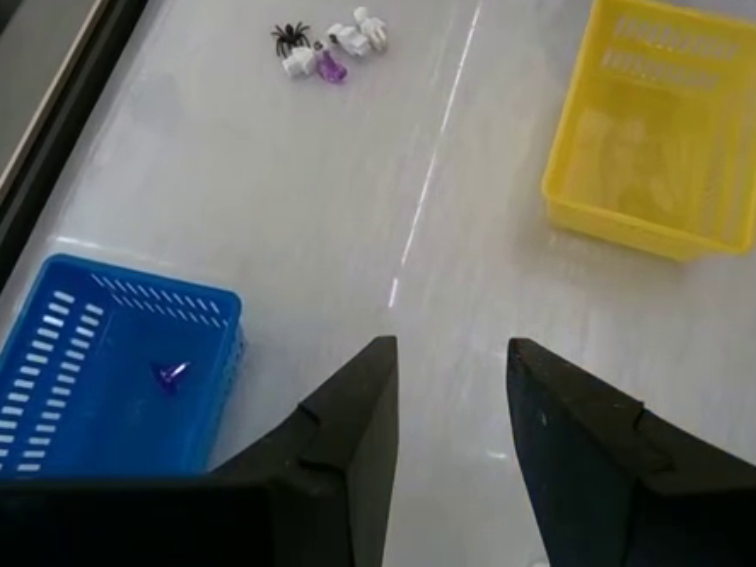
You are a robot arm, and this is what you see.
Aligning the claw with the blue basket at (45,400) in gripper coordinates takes 210 millimeters to the left and 119 millimeters down.
